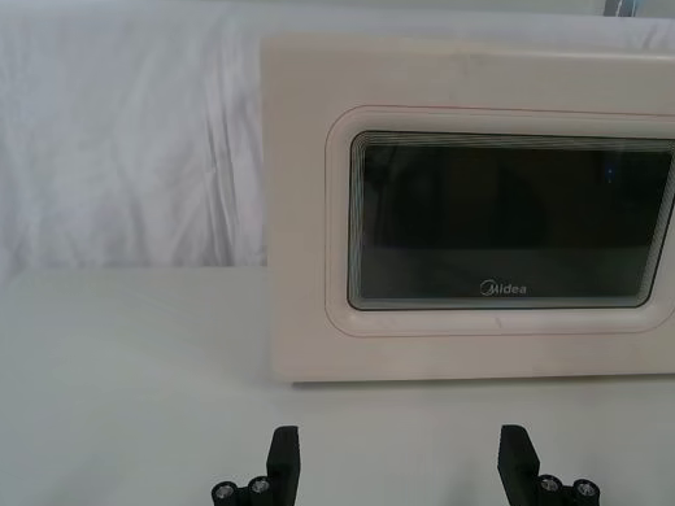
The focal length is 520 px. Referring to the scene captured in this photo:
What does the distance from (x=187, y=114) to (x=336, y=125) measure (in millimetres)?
394

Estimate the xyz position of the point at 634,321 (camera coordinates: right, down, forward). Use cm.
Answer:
(22.9, 5.3, 38.1)

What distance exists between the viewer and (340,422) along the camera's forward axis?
377mm

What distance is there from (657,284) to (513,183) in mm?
144

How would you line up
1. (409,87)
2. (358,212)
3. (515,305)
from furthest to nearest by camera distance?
(515,305) → (358,212) → (409,87)

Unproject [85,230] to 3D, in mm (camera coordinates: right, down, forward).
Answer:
(-328, -29, 691)

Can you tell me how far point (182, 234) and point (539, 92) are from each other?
1.686ft

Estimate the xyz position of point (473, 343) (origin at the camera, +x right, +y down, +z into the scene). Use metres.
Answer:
(0.103, 0.068, 0.382)

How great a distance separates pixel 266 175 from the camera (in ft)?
1.058

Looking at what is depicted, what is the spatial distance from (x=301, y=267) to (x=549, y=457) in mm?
213

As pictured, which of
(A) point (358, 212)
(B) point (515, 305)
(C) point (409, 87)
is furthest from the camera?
(B) point (515, 305)

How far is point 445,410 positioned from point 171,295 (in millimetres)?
333

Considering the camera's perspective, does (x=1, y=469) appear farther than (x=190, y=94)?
No

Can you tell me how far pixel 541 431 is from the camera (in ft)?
1.183

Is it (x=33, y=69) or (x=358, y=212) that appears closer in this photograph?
(x=358, y=212)

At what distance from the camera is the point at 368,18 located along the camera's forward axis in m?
0.631

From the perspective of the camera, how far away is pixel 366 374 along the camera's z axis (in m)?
0.391

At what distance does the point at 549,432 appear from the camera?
0.359m

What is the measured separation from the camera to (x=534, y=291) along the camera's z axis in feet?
1.227

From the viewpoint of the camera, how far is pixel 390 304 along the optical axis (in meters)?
0.372

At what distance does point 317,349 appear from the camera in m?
0.379

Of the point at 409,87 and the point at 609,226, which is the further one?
the point at 609,226

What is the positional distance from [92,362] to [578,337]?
40.6cm
